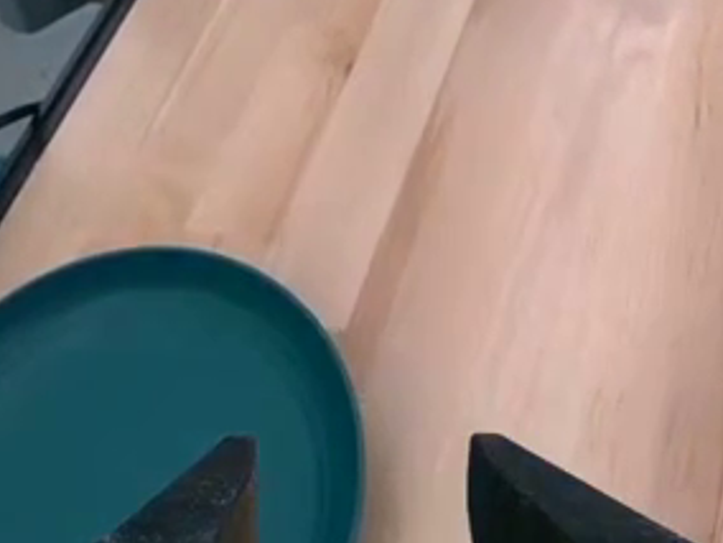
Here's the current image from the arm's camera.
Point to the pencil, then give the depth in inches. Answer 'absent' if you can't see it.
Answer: absent
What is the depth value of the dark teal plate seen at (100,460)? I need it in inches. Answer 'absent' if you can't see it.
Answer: 12.1
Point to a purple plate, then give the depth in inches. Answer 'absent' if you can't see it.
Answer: absent
